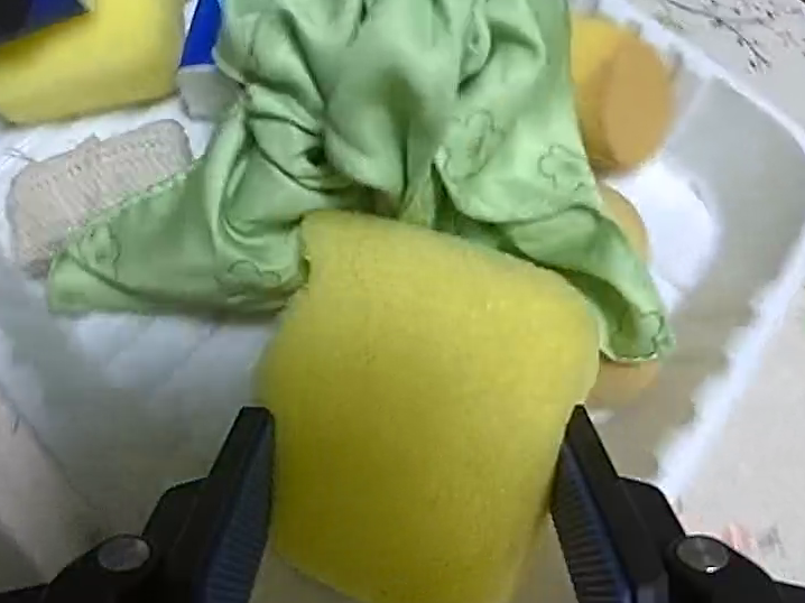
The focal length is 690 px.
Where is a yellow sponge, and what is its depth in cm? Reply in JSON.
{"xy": [425, 416], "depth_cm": 11.0}
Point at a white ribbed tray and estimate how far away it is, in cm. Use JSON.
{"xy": [767, 147], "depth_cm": 18.0}
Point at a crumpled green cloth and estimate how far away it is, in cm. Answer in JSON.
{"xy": [408, 80], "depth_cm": 12.1}
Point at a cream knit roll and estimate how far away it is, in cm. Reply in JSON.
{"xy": [94, 181], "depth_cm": 17.8}
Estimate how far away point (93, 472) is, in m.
0.124
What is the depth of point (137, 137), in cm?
18.4
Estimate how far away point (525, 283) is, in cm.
11.8
